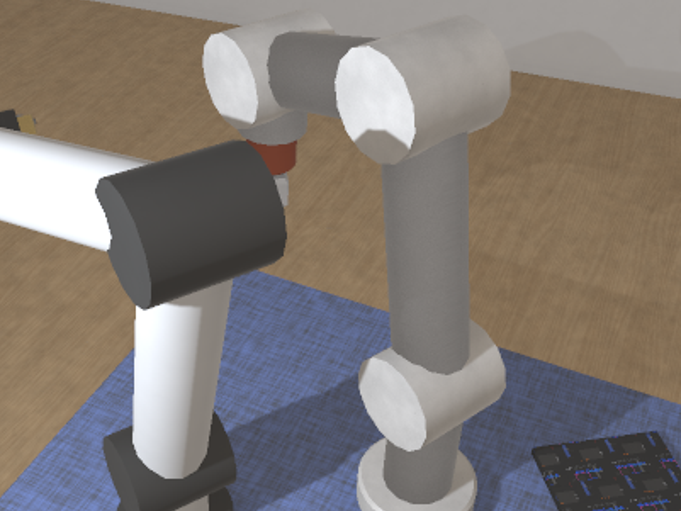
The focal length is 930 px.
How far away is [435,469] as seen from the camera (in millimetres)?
971

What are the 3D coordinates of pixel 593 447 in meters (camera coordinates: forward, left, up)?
(1.112, -0.299, -0.227)

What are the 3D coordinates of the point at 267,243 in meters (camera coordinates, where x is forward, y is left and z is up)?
(0.641, 0.051, 0.008)

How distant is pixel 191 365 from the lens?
73.5cm

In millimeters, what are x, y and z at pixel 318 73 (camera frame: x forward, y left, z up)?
(839, 20, 165)

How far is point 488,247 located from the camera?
9.710ft

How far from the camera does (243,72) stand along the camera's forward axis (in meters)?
0.907

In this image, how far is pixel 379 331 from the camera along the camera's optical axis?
1268 millimetres

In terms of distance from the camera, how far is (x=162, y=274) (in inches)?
23.73

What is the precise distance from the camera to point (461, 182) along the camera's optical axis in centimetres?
80.5

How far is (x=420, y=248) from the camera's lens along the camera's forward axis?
824 mm

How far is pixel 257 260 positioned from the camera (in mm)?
649
